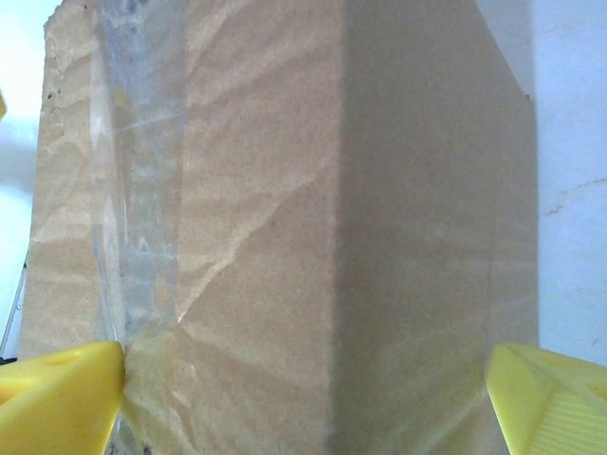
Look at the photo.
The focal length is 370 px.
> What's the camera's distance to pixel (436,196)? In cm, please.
8.5 centimeters from the camera.
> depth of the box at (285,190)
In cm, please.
About 6.3 centimeters.
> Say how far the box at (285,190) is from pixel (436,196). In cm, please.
The distance is about 4.0 centimeters.
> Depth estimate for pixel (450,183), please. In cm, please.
It's 9.1 centimeters away.
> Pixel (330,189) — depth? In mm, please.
58 millimeters.
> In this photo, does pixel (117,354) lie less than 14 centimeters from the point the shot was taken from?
Yes
